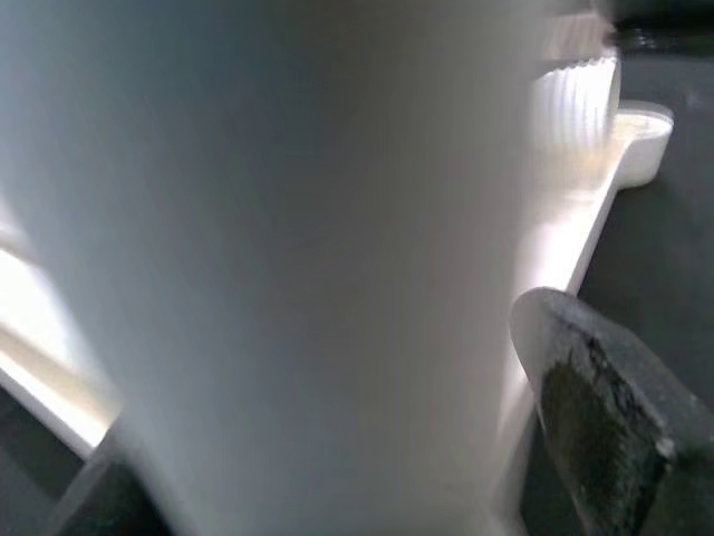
the point at x=206, y=65 z distance from camera (centimetres): 6.6
the point at x=637, y=443 z distance from camera (centimetres): 6.1
the point at x=234, y=304 z distance from camera (centimetres): 7.6
the point at x=297, y=261 z distance from camera (centimetres): 7.4
the point at x=658, y=377 z distance from camera (centimetres): 6.6
the point at x=283, y=260 z distance from camera (centimetres): 7.4
estimated depth of the point at x=642, y=399 (centimetres): 6.2
point-to-point distance the point at x=297, y=261–the point at x=234, y=304 (centimetres): 1.3
